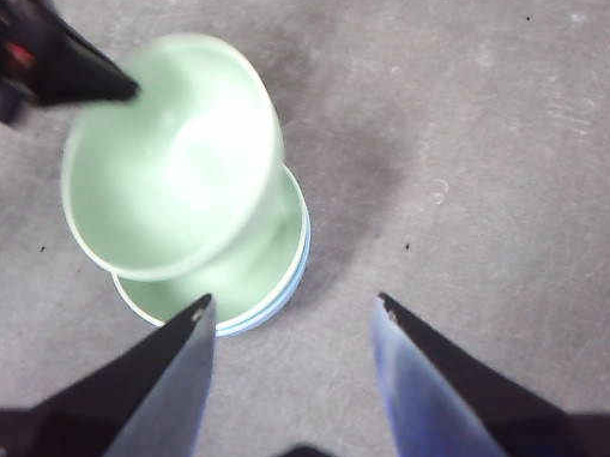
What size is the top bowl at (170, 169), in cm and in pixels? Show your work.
Physical size: about 13.6 cm
Edges: (89, 254), (254, 71)
Size in pixels = sqrt((254 - 89)^2 + (254 - 71)^2) = 246 px
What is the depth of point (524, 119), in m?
0.424
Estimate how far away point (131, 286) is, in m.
0.354
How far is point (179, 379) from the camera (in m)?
0.098
